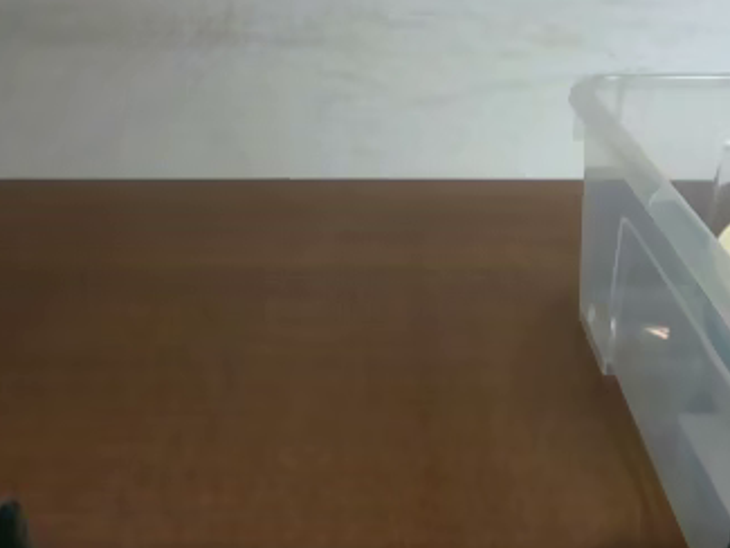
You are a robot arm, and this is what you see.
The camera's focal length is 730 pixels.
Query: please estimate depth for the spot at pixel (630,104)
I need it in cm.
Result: 39.0
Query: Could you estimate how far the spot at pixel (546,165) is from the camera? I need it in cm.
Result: 61.3
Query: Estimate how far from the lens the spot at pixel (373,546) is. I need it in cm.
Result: 29.9
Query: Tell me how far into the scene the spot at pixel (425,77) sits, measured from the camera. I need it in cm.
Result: 58.7
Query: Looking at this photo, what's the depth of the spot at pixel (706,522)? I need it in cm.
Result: 26.6
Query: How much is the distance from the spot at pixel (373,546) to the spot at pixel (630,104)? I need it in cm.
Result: 26.4
